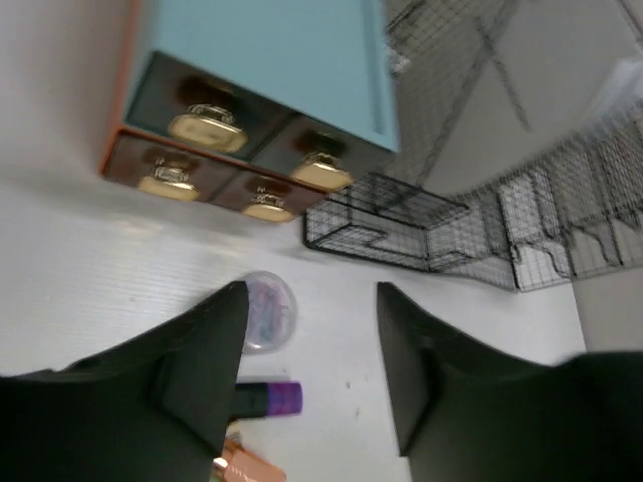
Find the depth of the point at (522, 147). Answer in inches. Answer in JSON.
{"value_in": 14.8}
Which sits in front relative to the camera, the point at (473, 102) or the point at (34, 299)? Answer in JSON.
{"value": "point at (34, 299)"}
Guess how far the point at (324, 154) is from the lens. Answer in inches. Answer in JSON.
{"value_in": 10.3}
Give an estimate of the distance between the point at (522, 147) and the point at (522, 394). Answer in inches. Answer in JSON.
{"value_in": 15.3}
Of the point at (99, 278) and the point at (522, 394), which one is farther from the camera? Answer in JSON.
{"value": "point at (99, 278)"}
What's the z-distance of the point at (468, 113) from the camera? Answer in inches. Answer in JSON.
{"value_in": 15.8}
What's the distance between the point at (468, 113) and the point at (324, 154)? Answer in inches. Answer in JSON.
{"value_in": 8.6}
